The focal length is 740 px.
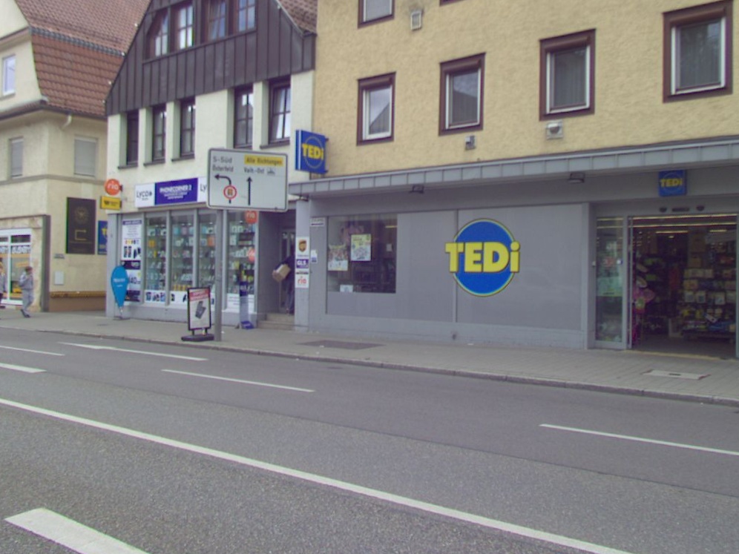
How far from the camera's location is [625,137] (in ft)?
43.3

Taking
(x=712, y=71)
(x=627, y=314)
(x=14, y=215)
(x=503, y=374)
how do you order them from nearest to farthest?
(x=503, y=374) < (x=712, y=71) < (x=627, y=314) < (x=14, y=215)

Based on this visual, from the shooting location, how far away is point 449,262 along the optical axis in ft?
50.5

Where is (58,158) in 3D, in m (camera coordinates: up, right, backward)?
(4.12, -11.11, -25.69)

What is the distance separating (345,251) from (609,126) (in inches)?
252

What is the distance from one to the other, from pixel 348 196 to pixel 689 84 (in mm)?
7161

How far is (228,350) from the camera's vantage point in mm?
14602

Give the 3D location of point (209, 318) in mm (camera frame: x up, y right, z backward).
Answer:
(-881, -3501, -15997)

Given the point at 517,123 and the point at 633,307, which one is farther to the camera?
the point at 517,123

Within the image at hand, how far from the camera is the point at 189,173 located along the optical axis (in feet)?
67.1

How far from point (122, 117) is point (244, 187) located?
9.25 meters

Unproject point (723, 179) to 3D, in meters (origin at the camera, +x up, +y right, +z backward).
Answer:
(1.52, 5.64, -12.18)

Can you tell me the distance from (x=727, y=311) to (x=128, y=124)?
1734 centimetres

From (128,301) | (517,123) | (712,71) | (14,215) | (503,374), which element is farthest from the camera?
(14,215)

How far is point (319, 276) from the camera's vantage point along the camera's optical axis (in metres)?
17.6

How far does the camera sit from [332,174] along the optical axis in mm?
17327

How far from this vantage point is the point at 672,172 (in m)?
12.5

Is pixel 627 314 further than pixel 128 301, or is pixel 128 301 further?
pixel 128 301

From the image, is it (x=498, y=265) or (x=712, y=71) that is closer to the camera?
(x=712, y=71)

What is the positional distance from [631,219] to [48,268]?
19.9 m

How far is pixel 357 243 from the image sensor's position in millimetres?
16892

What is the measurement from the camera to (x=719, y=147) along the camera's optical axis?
11455 mm

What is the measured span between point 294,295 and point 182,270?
4240mm
